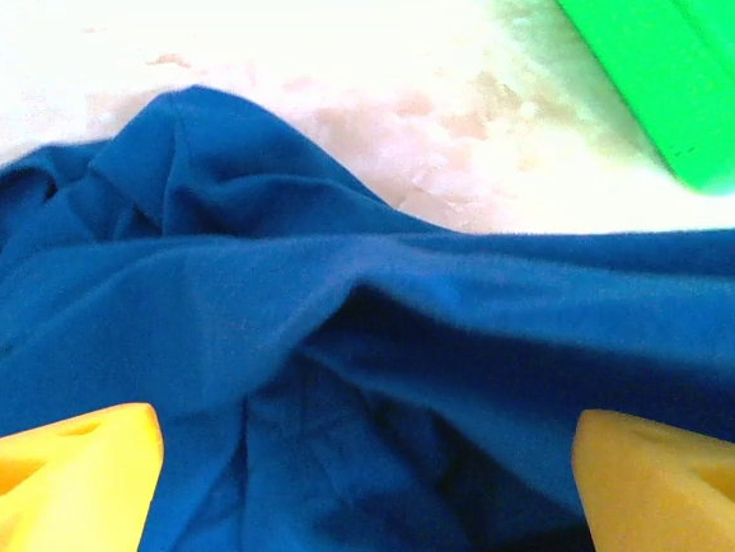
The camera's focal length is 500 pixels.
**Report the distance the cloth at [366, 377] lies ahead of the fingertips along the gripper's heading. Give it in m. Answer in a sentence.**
To be level with the cloth at [366, 377], the gripper must still advance 0.042 m.

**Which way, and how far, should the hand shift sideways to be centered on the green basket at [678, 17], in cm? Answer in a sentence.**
Laterally, the green basket at [678, 17] lies away from the gripper tips by 19.6 cm to the right.

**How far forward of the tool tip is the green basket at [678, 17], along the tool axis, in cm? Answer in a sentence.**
The remaining forward travel before the fingers are even with the green basket at [678, 17] is 27.7 cm.

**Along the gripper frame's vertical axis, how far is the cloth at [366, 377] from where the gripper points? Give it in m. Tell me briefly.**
You'd move 0.022 m down.

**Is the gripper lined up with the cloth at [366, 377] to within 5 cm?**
Yes.

